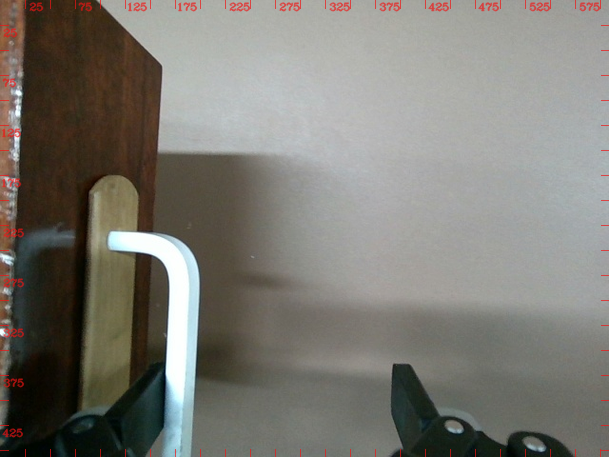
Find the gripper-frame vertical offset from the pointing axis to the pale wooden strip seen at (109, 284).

up 0.042 meters

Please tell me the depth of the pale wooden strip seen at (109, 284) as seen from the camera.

around 0.147 meters

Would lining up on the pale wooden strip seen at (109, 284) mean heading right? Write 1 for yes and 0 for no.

0

